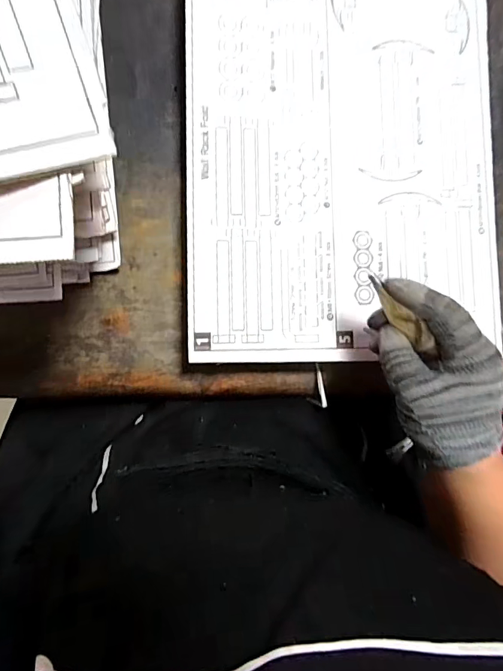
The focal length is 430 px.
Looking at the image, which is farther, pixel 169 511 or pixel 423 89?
pixel 423 89

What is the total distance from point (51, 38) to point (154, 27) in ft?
0.877

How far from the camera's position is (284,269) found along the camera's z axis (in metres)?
0.370

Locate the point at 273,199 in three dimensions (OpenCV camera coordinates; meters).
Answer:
(0.019, -0.118, 0.370)

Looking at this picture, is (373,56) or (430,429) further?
(373,56)

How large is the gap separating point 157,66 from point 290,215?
192mm

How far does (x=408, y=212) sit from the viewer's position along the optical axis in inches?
15.23

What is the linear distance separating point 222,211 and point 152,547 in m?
0.271

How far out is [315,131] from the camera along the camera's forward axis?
1.237 ft

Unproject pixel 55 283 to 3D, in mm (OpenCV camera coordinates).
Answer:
(-136, -36, 297)

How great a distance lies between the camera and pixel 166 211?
0.392 m

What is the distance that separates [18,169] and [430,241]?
13.09 inches

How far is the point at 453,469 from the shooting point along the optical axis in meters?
0.298

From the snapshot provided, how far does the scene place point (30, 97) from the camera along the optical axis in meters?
0.180

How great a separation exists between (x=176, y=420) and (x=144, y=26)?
14.55 inches

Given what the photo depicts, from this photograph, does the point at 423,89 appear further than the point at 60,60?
Yes

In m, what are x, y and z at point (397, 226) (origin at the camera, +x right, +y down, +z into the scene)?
(0.129, -0.097, 0.384)

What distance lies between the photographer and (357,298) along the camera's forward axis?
14.96 inches

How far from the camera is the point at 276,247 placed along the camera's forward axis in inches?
14.55

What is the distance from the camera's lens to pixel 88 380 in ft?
1.246

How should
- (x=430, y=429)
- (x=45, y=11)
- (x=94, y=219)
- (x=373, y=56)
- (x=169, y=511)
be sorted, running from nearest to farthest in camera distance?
(x=45, y=11) < (x=94, y=219) < (x=430, y=429) < (x=169, y=511) < (x=373, y=56)

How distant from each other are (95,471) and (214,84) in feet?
1.145

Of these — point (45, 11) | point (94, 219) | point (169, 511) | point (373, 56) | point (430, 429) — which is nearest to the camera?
point (45, 11)
